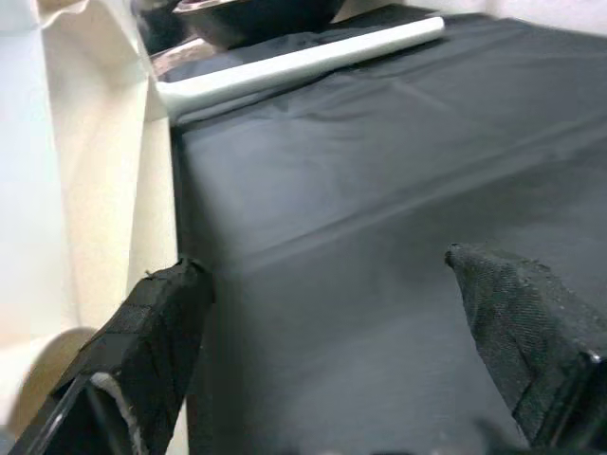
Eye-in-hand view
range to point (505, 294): 79 mm
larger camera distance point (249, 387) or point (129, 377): point (249, 387)
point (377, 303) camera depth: 212 mm
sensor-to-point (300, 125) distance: 409 mm
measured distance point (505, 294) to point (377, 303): 135 mm
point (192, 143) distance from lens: 429 mm
